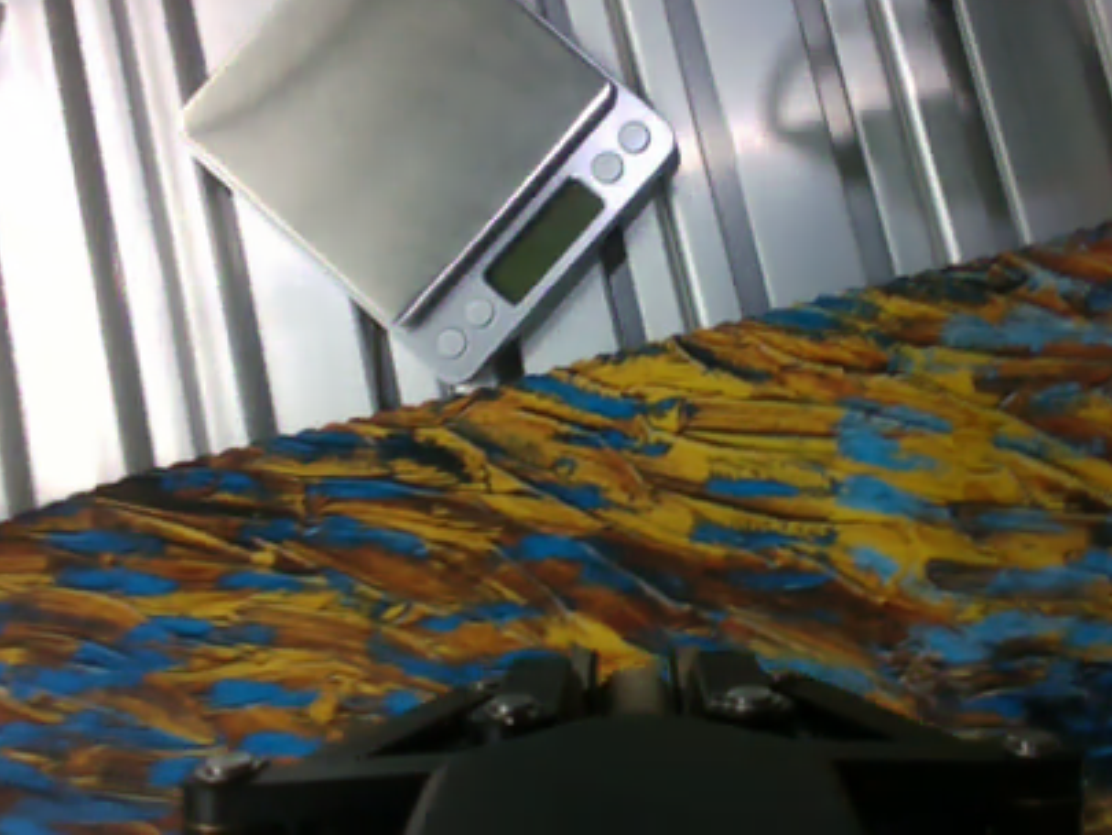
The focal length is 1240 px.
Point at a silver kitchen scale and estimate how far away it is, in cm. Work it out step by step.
Location: (410, 122)
Edge pixels: (280, 4), (571, 267)
Span in pixels = √((571 - 280)² + (267 - 4)²) = 392 px
Physical span ≈ 12.3 cm
Distance = focal length × physical span / span in pixels = 1240 × 12.3 / 392 = 38.9 cm
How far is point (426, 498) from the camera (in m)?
0.378
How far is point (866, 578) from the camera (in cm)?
36.7
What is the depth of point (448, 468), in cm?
37.9
